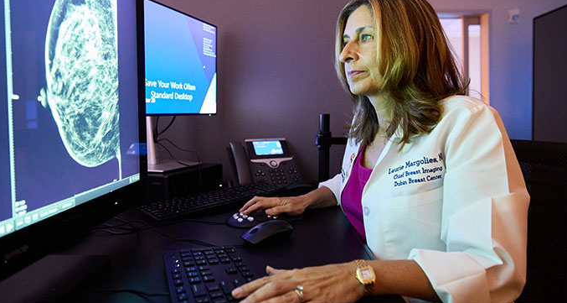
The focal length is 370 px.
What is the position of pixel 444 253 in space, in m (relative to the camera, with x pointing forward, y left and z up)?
(0.66, -0.29, -0.18)

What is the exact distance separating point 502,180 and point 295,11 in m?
1.28

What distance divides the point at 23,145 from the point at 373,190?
28.6 inches

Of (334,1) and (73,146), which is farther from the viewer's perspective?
(334,1)

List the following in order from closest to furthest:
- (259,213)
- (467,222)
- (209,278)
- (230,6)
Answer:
(209,278) < (467,222) < (259,213) < (230,6)

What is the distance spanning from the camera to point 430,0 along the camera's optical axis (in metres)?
3.61

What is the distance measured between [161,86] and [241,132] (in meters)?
0.51

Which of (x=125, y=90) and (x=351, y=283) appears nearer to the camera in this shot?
(x=351, y=283)

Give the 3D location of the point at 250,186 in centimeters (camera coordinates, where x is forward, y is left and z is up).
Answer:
(129, 11, -12)

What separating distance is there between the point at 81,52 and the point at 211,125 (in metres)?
1.07

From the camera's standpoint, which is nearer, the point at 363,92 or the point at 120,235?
the point at 120,235

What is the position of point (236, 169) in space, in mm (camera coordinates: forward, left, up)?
(1529, 194, -76)

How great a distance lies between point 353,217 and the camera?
1.12 metres

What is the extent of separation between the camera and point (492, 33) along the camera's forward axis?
3.66 metres

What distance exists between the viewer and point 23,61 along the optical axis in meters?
0.48

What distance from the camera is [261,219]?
0.98 meters

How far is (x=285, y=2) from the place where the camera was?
1708 mm

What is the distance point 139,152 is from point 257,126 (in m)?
0.88

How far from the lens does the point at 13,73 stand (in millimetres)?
469

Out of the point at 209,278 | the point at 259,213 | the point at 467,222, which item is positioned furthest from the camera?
the point at 259,213

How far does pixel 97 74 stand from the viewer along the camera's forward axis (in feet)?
2.27

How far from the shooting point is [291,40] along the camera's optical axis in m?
1.72

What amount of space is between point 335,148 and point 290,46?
53cm
